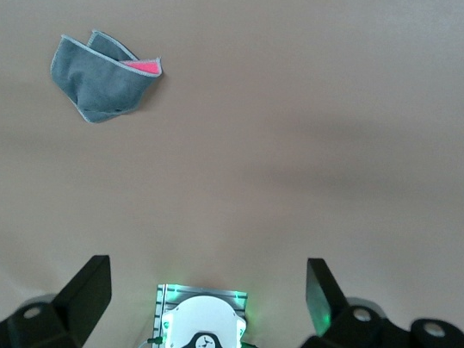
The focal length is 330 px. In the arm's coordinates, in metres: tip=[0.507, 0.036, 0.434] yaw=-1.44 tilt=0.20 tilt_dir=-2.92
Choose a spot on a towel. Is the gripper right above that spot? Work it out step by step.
Towel: at (100, 76)
Going straight down, the gripper lands at: (219, 97)
Offset right in the picture ≈ -0.189 m
Offset up in the picture ≈ 0.045 m
Picture right, in the arm's axes = (cos(yaw), sin(yaw)) = (cos(-1.44), sin(-1.44)) = (0.130, -0.991)
Picture up, in the arm's axes = (-sin(yaw), cos(yaw)) = (0.991, 0.130)
Move = offset right × picture right + offset up × picture up = -0.189 × (0.130, -0.991) + 0.045 × (0.991, 0.130) = (0.020, 0.193) m
Target = tip + move = (0.507, 0.036) + (0.020, 0.193) = (0.527, 0.229) m
Distance to move = √(0.020² + 0.193²) = 0.194 m
Lined up (within 0.02 m)? 0.194 ≥ 0.02, so no
